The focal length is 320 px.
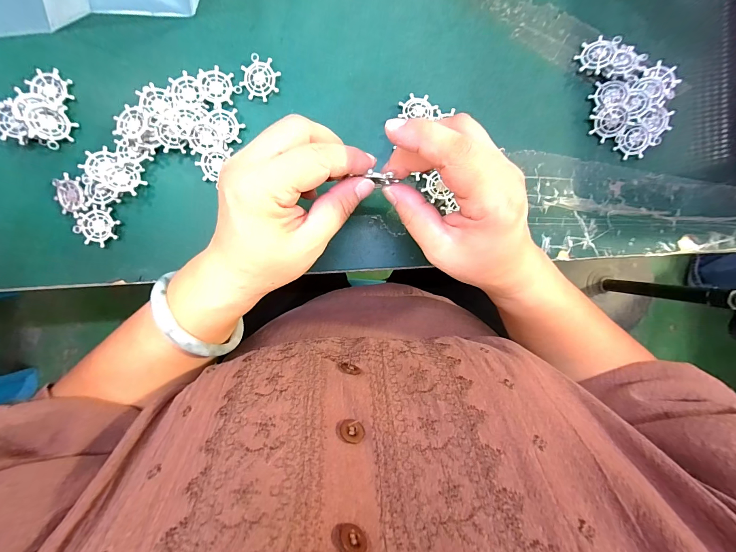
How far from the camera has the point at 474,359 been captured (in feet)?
0.659

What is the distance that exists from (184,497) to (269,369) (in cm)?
7.1

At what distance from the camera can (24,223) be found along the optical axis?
0.857 feet

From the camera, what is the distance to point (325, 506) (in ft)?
0.438

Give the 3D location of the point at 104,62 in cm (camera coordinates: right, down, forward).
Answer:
(-21.5, -17.4, 25.7)

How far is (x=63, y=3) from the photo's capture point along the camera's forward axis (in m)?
0.252

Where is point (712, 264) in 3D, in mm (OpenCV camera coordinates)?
(1068, -35, 978)

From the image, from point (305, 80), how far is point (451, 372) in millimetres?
255

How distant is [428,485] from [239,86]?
12.14 inches

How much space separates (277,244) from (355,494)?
5.04 inches

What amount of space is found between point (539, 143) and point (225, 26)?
0.916 feet

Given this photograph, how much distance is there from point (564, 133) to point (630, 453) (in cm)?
24.4

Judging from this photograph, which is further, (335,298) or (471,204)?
(335,298)

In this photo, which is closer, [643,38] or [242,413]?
[242,413]

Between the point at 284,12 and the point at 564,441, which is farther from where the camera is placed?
the point at 284,12

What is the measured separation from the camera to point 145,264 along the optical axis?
266 mm

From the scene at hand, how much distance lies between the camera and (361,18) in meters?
0.265

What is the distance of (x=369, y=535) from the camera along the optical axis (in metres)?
0.134

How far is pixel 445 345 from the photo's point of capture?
0.218 meters

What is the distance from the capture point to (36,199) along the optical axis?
25.8 cm

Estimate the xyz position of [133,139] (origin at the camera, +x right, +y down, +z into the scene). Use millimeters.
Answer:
(-184, -107, 248)
